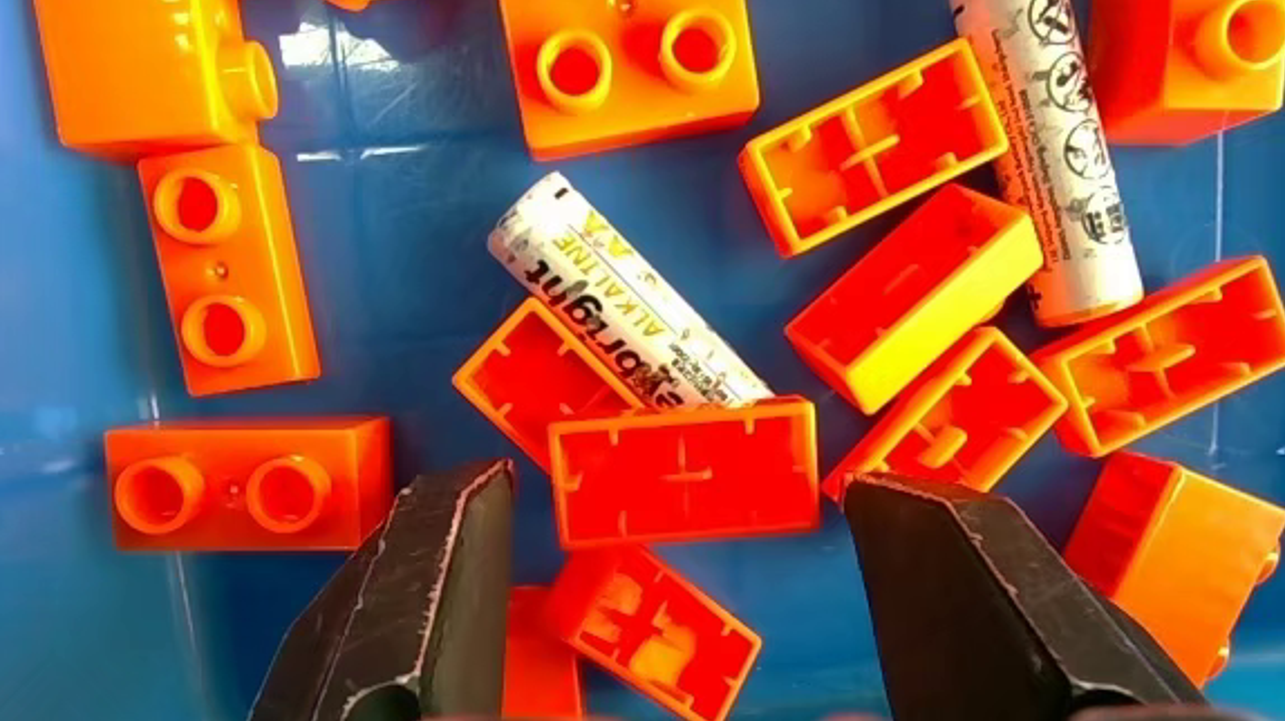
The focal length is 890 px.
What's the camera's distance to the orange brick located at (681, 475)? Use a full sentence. From the lens, the orange brick located at (681, 475) is about 11.5 cm away.
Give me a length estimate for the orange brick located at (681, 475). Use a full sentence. The longest side of the orange brick located at (681, 475) is approximately 3.4 cm.
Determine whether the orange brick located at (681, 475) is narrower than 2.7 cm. yes
